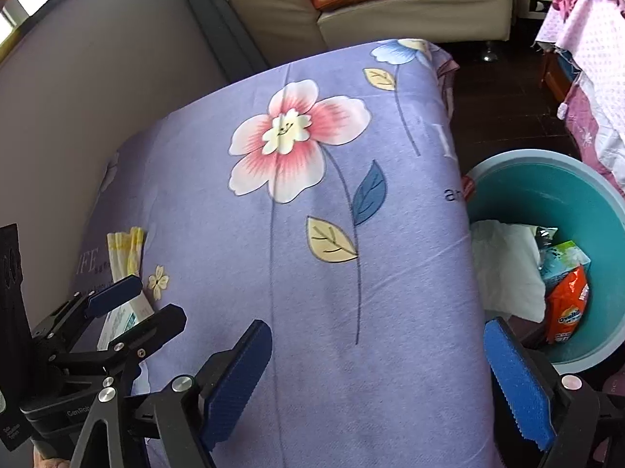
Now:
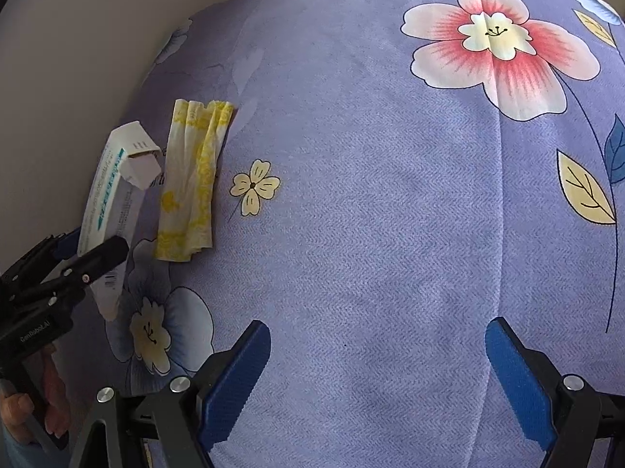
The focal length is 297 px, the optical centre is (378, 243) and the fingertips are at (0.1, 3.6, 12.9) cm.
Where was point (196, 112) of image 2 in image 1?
[121, 239]
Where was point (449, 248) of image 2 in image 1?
[243, 303]
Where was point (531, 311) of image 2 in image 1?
[293, 336]
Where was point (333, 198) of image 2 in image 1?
[191, 283]
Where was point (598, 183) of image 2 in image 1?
[341, 230]
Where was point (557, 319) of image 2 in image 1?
[311, 338]
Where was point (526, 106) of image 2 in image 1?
[292, 188]
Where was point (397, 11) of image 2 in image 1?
[229, 134]
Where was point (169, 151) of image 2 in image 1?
[111, 268]
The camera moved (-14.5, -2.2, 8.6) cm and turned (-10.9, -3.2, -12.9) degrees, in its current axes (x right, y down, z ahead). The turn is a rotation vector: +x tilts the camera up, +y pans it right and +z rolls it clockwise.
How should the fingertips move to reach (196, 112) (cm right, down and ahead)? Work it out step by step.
In image 1: (121, 239)
Lens distortion: too large to triangulate
Depth ≈ 19.3 cm
Right of the camera ≈ -14.9 cm
Down from the camera ≈ -10.8 cm
Offset = (right, down, depth) - fingertips = (-14.9, -10.8, 19.3) - (0.1, 3.6, 12.9) = (-15.0, -14.4, 6.4) cm
Would closing now pinch that exact spot? no
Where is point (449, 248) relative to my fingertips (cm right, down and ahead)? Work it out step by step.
In image 1: (243, 303)
Lens distortion: too large to triangulate
Depth ≈ 15.6 cm
Right of the camera = (x - centre x) * depth / focal length = (449 - 378) * 15.6 / 297 = 3.7 cm
Down from the camera = (y - centre y) * depth / focal length = (248 - 243) * 15.6 / 297 = 0.3 cm
Offset = (right, down, depth) - fingertips = (3.7, 0.3, 15.6) - (0.1, 3.6, 12.9) = (3.6, -3.3, 2.7) cm
Would closing now pinch that exact spot? no
